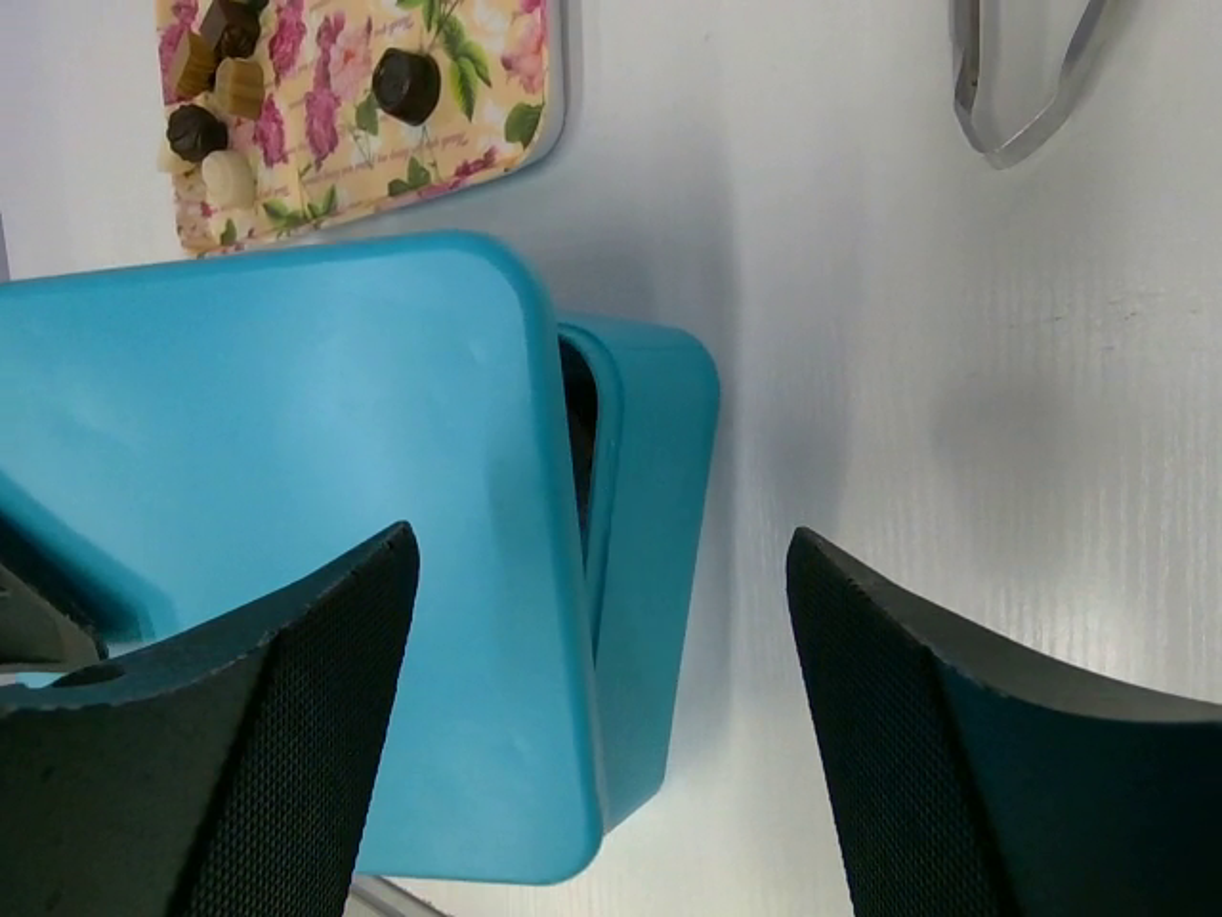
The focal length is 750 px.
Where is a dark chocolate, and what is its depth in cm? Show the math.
Position in the image: (197, 132)
Edges: (171, 145), (218, 119)
Apparent size = √((218 - 171)² + (145 - 119)²) = 54 px
True size ≈ 2.8 cm
Depth = focal length × true size / apparent size = 750 × 2.8 / 54 = 38.9 cm
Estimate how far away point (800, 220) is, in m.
0.219
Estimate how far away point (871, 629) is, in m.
0.103
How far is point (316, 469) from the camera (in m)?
0.184
